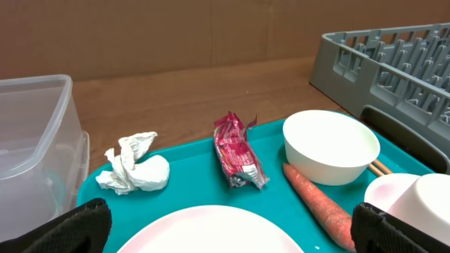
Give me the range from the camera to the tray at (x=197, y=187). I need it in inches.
12.3 in, roughly.
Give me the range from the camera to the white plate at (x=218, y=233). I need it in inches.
9.8 in, roughly.
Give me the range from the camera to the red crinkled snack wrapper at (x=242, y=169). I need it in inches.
12.7 in, roughly.
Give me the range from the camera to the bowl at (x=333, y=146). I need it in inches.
13.6 in, roughly.
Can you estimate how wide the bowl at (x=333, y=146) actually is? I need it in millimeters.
roughly 114 mm
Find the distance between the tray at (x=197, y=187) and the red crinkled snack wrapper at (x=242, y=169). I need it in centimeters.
They're about 6.1 cm apart.
